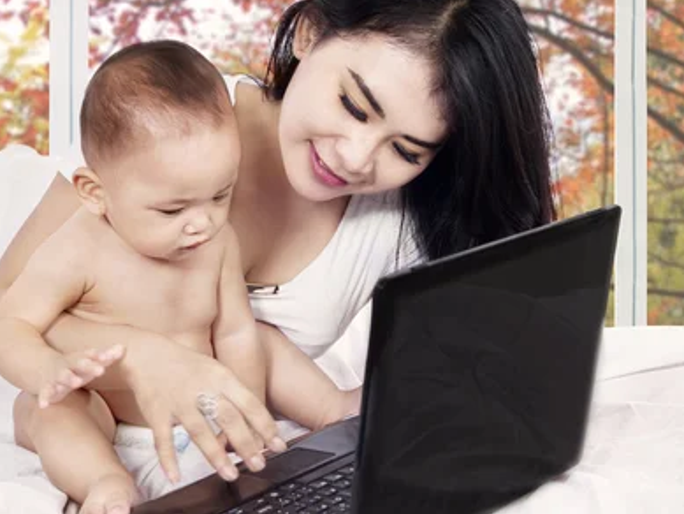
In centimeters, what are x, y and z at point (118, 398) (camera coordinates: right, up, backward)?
(-29, -18, -156)

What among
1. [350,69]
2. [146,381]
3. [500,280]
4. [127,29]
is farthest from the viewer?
[127,29]

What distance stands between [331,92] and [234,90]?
0.36 m

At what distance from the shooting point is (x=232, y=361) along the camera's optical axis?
5.39 feet

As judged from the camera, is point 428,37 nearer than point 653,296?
Yes

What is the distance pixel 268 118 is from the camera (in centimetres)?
189

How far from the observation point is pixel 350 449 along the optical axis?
136 cm

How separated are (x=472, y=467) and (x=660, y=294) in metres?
3.59

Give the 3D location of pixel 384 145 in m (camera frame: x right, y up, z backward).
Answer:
(0.06, 0.15, -1.58)

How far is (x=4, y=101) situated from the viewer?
444 centimetres

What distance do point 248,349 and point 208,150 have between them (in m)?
0.37

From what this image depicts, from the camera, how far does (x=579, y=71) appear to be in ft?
14.6

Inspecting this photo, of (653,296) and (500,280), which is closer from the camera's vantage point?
(500,280)

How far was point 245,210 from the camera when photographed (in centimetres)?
186

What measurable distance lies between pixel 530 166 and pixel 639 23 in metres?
2.15

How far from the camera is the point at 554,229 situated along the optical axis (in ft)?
3.69

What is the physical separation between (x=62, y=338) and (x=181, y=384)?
283mm

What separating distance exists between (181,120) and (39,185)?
79 centimetres

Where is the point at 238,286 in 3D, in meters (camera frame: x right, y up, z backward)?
(-0.14, -0.04, -1.63)

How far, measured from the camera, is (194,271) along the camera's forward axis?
1.57m

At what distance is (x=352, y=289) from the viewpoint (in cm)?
194

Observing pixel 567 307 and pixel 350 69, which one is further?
pixel 350 69

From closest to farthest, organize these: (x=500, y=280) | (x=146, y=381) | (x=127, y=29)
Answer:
1. (x=500, y=280)
2. (x=146, y=381)
3. (x=127, y=29)
